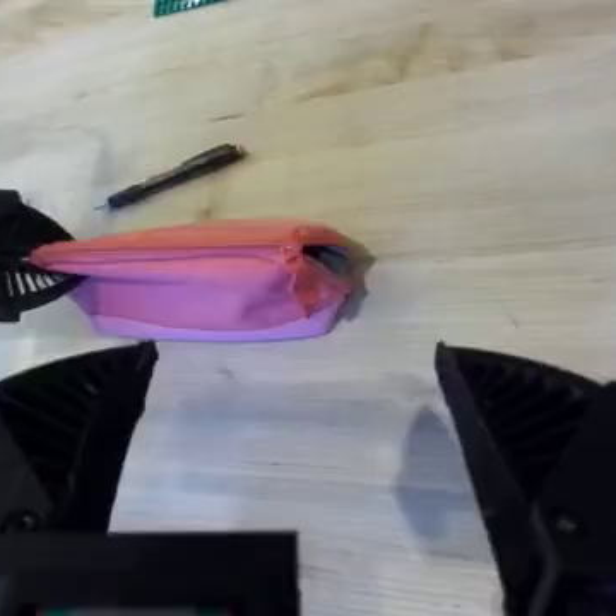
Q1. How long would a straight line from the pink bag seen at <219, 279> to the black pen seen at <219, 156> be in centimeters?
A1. 15.0 centimeters

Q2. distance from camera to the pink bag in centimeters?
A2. 39.0 centimeters

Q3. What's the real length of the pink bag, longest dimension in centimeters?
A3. 19.1 centimeters

